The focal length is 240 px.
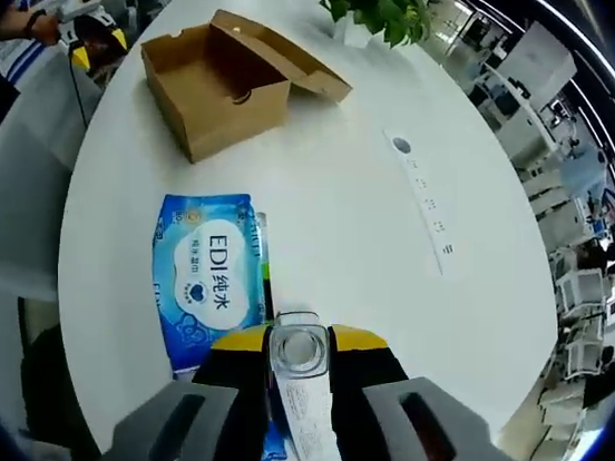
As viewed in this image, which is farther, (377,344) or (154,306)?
(154,306)

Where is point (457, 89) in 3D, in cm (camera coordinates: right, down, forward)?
(60.7, -55.7, 67.2)

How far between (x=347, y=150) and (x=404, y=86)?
1.239ft

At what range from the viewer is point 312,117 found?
0.375 meters

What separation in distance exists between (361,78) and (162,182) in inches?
19.46

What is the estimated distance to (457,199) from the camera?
1.303ft

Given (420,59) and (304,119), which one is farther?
(420,59)

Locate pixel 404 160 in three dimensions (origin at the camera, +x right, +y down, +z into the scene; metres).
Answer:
(0.180, -0.127, 0.393)

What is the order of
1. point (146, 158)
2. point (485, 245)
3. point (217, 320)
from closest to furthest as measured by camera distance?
1. point (217, 320)
2. point (146, 158)
3. point (485, 245)

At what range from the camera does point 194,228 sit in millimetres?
222

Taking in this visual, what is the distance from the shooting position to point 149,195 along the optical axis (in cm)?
25.8

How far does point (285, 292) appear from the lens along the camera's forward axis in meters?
0.262

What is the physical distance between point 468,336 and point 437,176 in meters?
0.304

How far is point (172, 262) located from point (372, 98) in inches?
19.45

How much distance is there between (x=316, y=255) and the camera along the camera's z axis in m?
0.287

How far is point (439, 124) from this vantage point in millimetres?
491

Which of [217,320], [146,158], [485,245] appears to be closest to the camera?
[217,320]

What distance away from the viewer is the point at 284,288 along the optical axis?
262 mm

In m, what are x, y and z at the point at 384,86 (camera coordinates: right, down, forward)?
(0.199, -0.363, 0.490)

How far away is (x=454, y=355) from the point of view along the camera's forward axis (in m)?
0.280

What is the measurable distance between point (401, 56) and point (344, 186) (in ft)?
2.343

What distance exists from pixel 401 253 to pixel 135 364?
0.379 m

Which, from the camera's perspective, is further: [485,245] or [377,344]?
[485,245]
